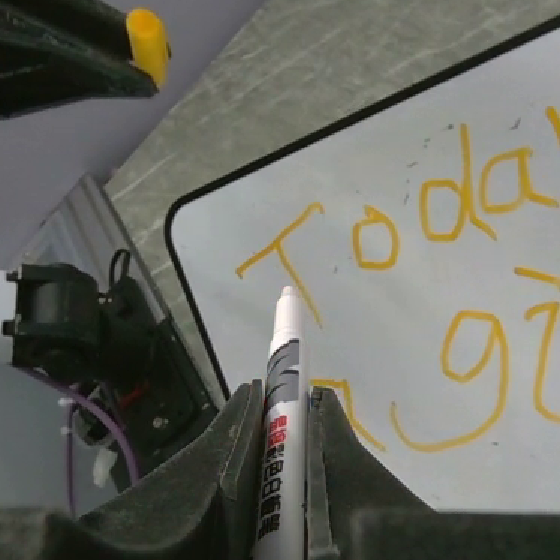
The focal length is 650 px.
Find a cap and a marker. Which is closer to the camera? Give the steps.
Cap: at (145, 35), depth ≈ 25.1 cm
Marker: at (283, 360), depth ≈ 15.2 cm
Depths: 15.2 < 25.1
Answer: marker
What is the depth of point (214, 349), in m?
0.415
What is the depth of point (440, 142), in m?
0.326
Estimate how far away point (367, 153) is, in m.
0.343
